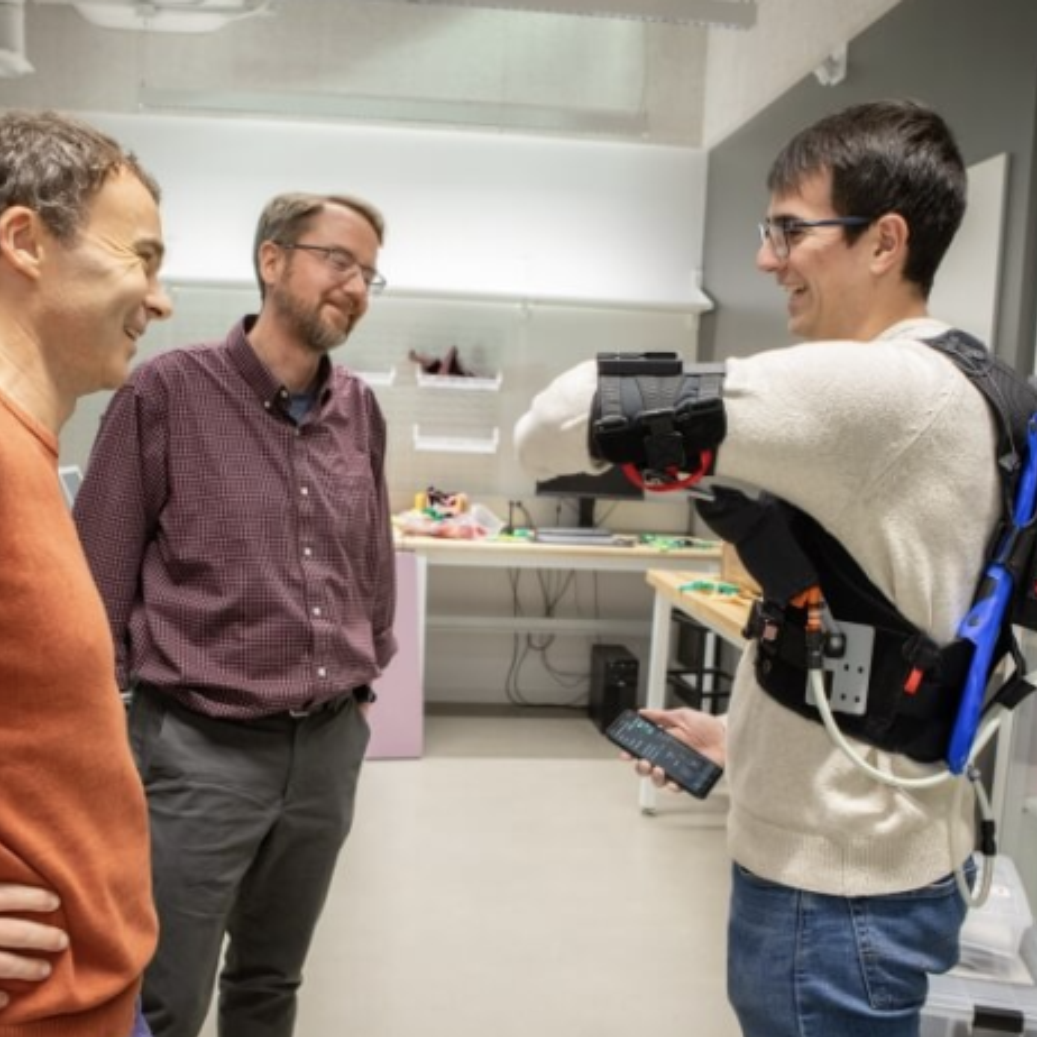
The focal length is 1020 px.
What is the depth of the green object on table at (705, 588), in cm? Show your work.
Edges: (679, 585), (740, 591)
Real size ≈ 22.1 cm
Size in pixels = √((740 − 679)² + (591 − 585)²) = 61 px
Depth = focal length × real size / size in pixels = 1020 × 22.1 / 61 = 369.5 cm
